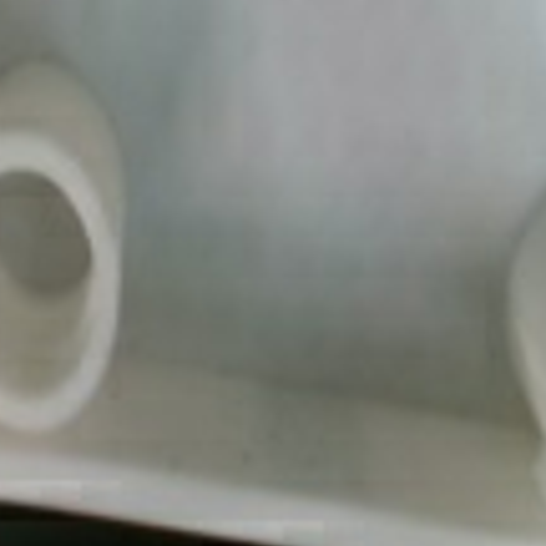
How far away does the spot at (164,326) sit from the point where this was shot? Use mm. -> 170 millimeters.
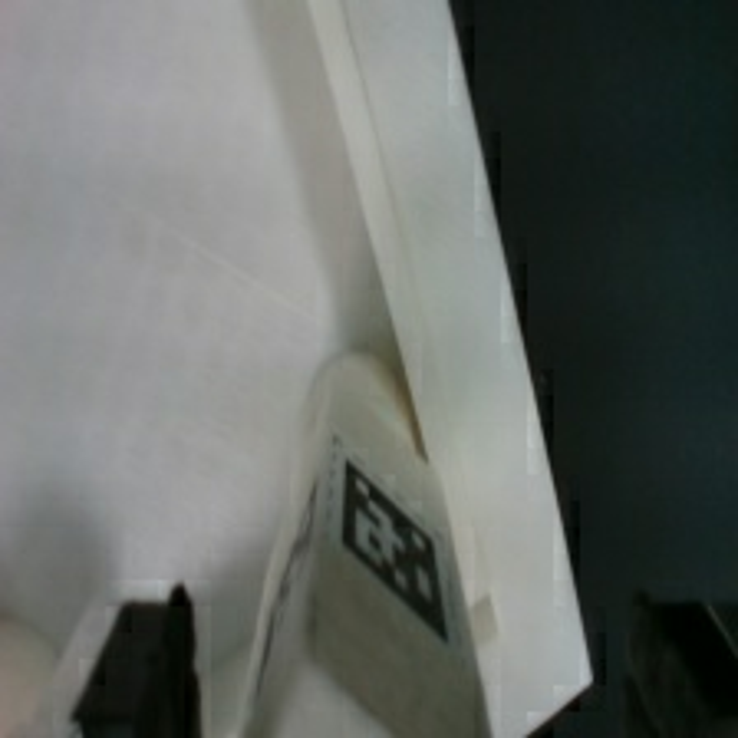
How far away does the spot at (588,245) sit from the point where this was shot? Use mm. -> 150 millimeters.
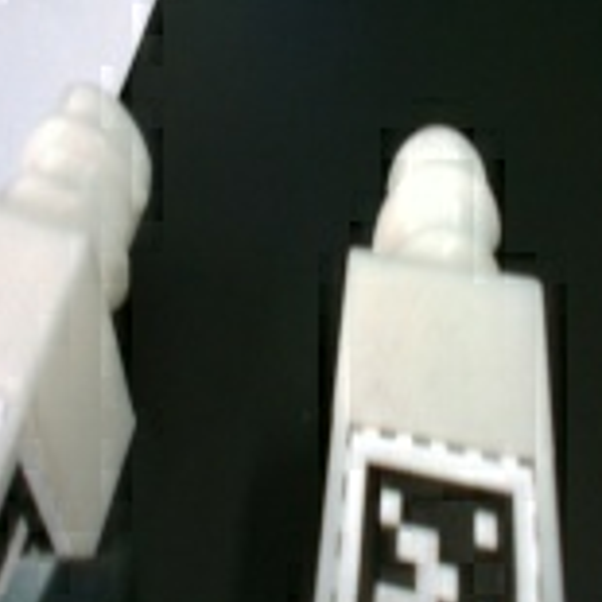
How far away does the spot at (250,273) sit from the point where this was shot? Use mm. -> 137 millimeters.
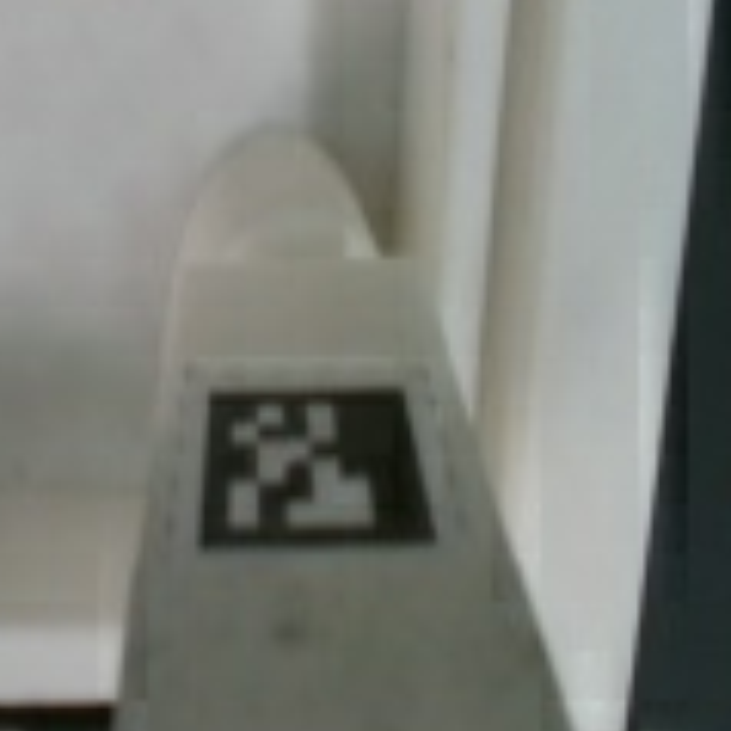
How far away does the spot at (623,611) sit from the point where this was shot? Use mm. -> 153 millimeters.
